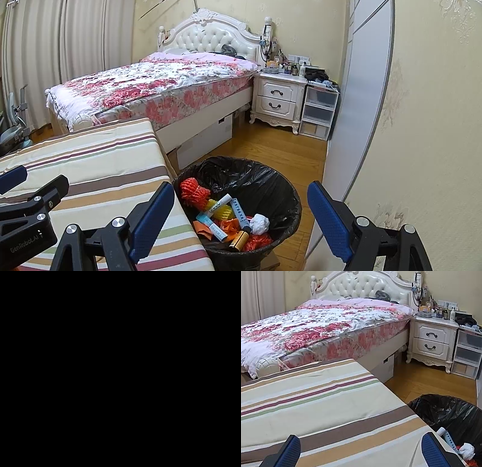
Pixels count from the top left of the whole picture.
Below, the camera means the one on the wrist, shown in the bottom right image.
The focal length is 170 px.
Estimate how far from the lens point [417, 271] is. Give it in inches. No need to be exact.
71 inches
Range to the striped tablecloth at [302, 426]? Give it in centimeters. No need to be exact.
27 centimeters
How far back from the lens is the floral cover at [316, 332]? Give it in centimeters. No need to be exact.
85 centimeters
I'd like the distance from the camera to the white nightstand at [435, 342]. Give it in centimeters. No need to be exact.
172 centimeters
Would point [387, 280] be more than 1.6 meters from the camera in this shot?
yes
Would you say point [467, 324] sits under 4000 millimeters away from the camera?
yes
